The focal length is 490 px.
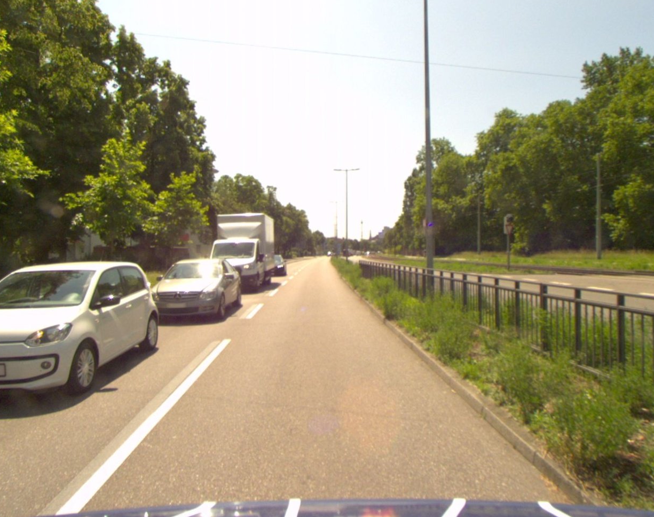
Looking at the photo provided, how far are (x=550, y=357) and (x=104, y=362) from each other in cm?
541

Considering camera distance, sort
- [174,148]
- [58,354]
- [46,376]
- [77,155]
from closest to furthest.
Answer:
[46,376] → [58,354] → [77,155] → [174,148]

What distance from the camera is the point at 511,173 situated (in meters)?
67.4

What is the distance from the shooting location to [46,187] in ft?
81.4

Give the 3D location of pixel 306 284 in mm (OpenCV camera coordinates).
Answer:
(-1169, 1278, 24076)

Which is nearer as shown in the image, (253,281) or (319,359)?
(319,359)

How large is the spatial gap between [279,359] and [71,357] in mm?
3191

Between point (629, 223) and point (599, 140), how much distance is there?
54.6 feet

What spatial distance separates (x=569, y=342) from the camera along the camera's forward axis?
587cm

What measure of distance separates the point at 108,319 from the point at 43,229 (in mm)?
20515

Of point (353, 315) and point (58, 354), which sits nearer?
point (58, 354)

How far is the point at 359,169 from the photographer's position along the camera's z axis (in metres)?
43.0

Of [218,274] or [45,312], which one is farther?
[218,274]

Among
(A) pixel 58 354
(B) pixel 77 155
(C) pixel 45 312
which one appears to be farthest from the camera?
(B) pixel 77 155

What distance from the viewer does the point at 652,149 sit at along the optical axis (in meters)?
68.4

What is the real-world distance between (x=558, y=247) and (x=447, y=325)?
202 feet

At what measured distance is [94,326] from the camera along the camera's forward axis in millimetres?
5739

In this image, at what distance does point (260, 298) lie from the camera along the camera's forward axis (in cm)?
1713

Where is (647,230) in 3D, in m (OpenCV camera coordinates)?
(34.40, -3.07, 55.24)

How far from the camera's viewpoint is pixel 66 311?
6812 mm

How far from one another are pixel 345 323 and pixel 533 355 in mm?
5185

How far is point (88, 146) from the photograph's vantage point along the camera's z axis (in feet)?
75.1

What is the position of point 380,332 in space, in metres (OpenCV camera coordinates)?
(1.02, 1.47, 9.77)
